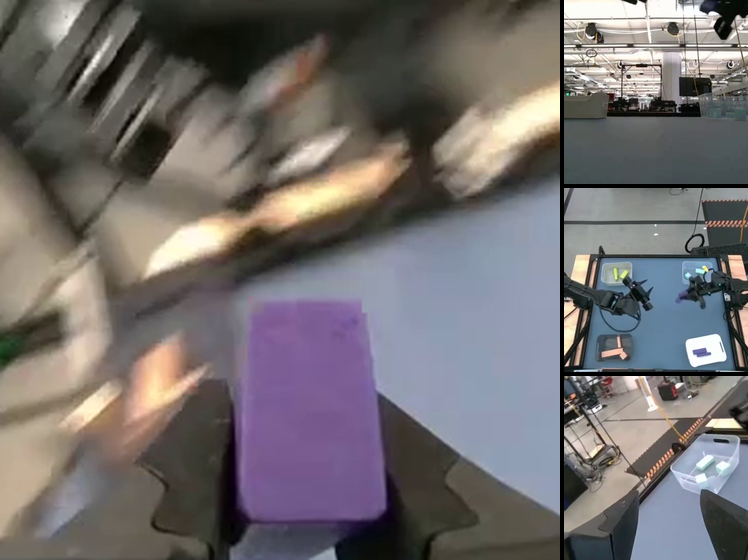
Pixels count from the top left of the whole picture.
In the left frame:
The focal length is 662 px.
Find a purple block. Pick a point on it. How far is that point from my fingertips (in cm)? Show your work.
Where the fingertips would meet: pixel (264, 403), depth ~ 10.9 cm
Purple block: pixel (307, 411), depth ~ 7.1 cm
Forward = object depth - fingertip depth = 7.1 - 10.9 = -3.8 cm
Right of the fingertips ~ 0.1 cm
Down from the fingertips ~ -0.6 cm
Distance = sqrt(forward**2 + right**2 + down**2) = sqrt((-3.8)**2 + 0.1**2 + (-0.6)**2) = 3.8 cm
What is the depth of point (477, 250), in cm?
56.9
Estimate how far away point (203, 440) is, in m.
0.079
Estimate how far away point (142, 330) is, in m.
0.649
